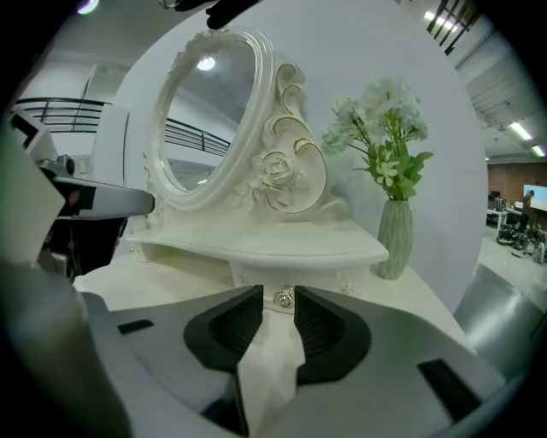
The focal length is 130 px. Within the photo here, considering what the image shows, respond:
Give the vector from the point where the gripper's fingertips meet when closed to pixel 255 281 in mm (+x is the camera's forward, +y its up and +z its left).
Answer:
(41, -21, 17)

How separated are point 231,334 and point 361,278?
0.409 ft

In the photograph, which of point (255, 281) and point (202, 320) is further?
point (255, 281)

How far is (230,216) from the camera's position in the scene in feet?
0.927

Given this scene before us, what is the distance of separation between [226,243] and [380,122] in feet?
0.670

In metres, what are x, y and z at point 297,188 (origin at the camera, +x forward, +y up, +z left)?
(0.220, 0.056, -0.038)

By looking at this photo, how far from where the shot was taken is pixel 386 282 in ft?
0.497

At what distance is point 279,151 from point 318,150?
2.64 inches

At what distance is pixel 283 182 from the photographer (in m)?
0.211

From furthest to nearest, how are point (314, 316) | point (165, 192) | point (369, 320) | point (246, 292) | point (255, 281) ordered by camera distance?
1. point (165, 192)
2. point (255, 281)
3. point (246, 292)
4. point (314, 316)
5. point (369, 320)

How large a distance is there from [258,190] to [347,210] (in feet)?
0.549

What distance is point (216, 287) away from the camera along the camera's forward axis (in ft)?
0.664

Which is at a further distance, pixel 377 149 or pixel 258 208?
pixel 258 208

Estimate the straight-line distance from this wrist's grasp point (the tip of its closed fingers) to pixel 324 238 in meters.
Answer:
0.077

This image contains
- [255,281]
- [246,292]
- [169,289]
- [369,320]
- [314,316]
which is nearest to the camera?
[369,320]

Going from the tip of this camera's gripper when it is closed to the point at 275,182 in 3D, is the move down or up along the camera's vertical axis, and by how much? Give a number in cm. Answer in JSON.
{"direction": "up", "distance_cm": 11.7}

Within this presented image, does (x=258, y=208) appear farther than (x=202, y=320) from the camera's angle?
Yes

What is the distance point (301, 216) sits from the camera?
226 mm

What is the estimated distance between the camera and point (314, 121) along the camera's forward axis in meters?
0.201

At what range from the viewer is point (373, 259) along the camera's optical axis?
8.8cm

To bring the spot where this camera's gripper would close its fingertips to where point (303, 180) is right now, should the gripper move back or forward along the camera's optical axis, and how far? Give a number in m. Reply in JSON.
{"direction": "forward", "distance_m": 0.108}

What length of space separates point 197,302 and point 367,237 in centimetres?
16.5

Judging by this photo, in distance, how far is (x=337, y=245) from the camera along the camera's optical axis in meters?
0.113

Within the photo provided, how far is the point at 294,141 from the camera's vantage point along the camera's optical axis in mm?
205

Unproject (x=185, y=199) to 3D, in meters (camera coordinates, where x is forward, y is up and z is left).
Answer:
(0.305, 0.057, 0.241)

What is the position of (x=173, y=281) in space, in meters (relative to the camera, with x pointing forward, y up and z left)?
(0.220, -0.130, 0.221)

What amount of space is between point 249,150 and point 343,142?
0.558 ft
